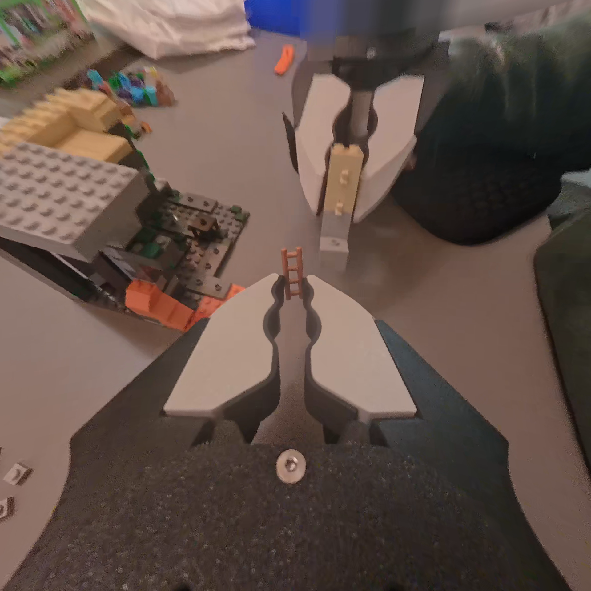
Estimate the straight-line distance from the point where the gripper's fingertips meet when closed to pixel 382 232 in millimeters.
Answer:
142

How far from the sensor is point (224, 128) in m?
0.306

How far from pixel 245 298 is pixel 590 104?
36.1 cm

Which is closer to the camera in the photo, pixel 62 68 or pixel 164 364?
pixel 164 364

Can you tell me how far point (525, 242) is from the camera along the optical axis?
24.8cm

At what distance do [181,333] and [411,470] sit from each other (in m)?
0.171

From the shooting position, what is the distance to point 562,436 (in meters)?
0.166

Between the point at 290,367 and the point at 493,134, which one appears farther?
the point at 493,134

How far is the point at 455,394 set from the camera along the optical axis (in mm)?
68

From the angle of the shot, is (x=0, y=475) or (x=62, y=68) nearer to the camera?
(x=0, y=475)

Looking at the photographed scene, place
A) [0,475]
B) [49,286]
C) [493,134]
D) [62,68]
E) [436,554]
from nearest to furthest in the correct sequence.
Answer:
[436,554]
[0,475]
[49,286]
[493,134]
[62,68]

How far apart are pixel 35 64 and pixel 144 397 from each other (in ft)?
1.743

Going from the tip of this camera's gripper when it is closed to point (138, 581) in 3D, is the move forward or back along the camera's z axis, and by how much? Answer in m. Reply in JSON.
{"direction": "back", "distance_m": 0.108}

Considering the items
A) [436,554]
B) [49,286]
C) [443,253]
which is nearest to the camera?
[436,554]

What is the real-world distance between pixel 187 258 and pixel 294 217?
108mm

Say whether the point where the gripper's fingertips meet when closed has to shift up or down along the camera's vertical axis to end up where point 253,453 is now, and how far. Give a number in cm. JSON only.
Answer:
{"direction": "down", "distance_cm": 4.2}

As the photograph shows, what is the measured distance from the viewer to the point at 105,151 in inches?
5.54

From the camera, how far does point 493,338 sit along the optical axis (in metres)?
0.197

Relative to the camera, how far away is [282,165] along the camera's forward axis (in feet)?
0.920

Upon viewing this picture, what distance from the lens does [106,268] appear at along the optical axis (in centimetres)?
14.6

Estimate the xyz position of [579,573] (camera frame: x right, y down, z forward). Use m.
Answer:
(0.155, 0.151, 0.135)

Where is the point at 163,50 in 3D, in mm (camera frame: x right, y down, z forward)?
(-189, -349, 354)

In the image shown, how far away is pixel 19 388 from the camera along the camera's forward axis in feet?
0.522

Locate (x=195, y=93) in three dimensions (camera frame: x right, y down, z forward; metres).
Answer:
(-0.136, -0.276, 0.339)

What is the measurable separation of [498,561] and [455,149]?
360 millimetres

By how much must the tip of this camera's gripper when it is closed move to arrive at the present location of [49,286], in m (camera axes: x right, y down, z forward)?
(-0.171, 0.003, 0.030)

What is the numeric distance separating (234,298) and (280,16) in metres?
0.591
